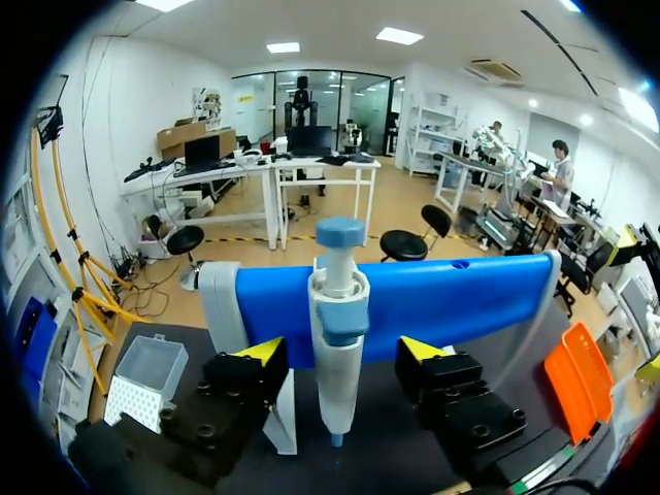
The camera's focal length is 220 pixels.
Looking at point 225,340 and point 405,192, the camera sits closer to point 225,340.
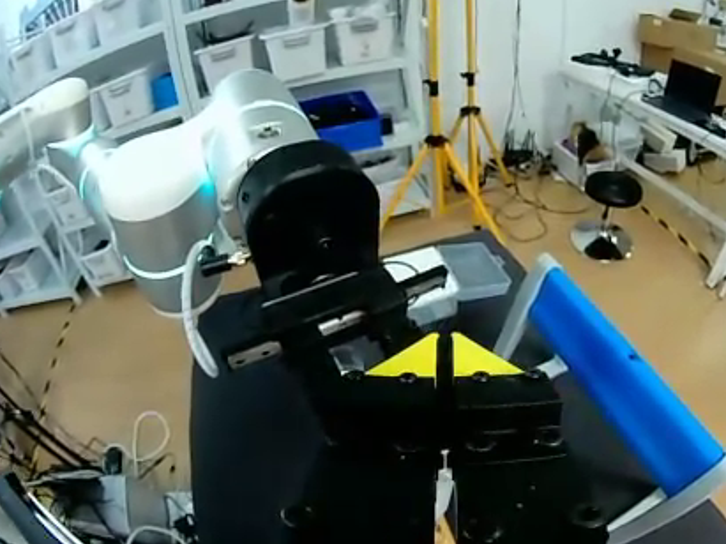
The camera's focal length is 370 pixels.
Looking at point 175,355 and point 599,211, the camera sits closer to point 175,355.
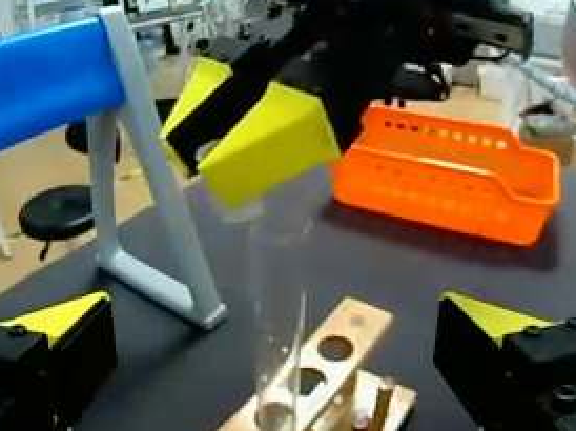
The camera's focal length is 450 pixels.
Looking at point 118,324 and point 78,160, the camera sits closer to point 118,324.
